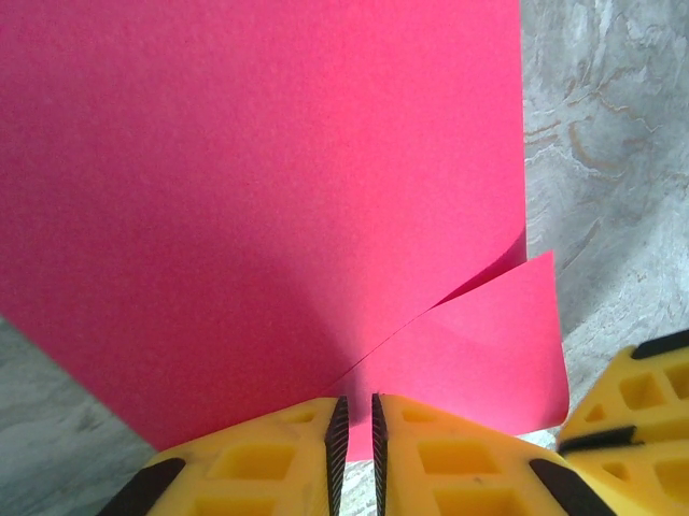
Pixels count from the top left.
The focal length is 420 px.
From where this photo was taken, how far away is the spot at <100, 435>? Approximately 6.1 centimeters.
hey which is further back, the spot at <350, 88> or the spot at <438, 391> The spot at <438, 391>.
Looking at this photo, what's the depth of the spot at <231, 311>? Approximately 6.7 centimeters.
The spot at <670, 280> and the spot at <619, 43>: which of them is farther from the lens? The spot at <670, 280>.
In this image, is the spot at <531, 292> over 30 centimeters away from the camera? Nope.
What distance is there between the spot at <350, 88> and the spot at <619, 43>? Approximately 9.6 centimeters.
